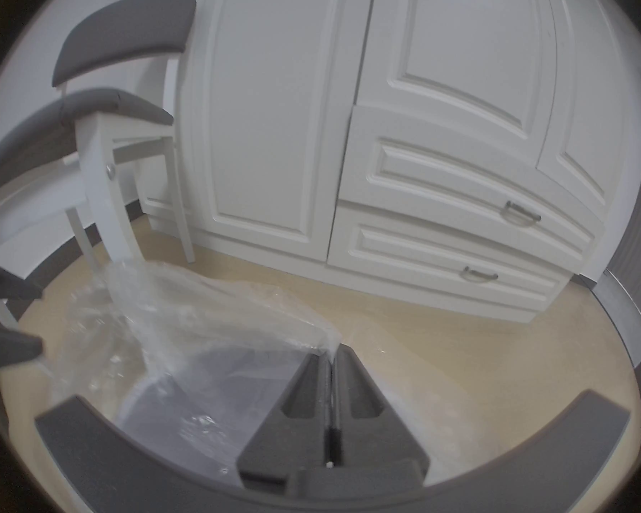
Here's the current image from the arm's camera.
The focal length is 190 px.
Q: How far is the spot at 345,151 from me, looking through this camera, in inches? Roughly is fine.
A: 12
Q: Camera distance of the spot at 191,106, in inches? Roughly is fine.
A: 13
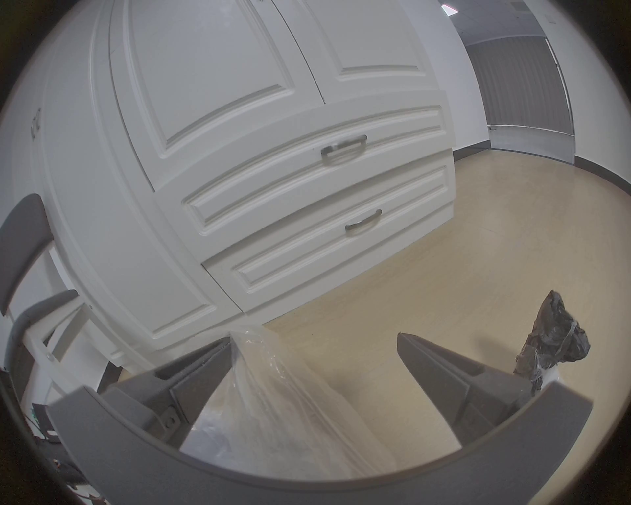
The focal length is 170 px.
Q: How far is the spot at 324,248 from me, looking through this camera, in inches? Roughly is fine.
A: 17
Q: Camera distance of the spot at 204,204, in inches? Roughly is fine.
A: 12
